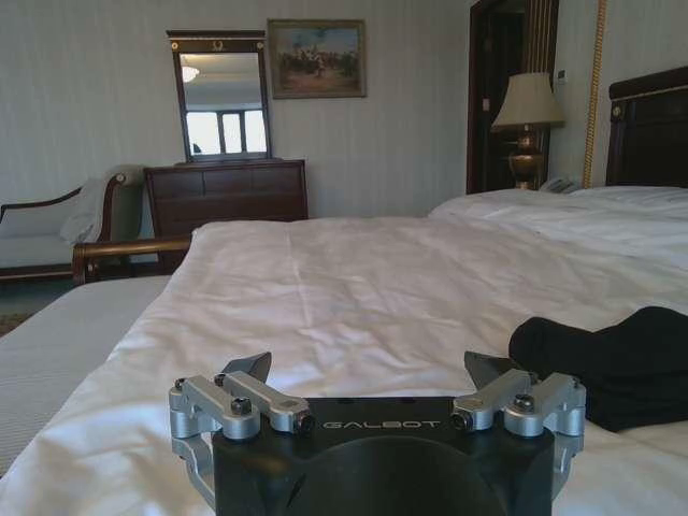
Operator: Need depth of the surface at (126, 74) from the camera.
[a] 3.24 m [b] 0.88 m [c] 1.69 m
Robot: a
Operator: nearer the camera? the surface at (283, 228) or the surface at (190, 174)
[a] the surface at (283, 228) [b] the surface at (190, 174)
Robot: a
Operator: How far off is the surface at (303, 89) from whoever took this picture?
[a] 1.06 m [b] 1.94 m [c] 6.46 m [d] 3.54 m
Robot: d
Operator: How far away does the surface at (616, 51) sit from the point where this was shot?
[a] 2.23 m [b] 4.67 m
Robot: a
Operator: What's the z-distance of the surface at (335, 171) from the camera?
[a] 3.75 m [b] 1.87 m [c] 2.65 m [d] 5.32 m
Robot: a
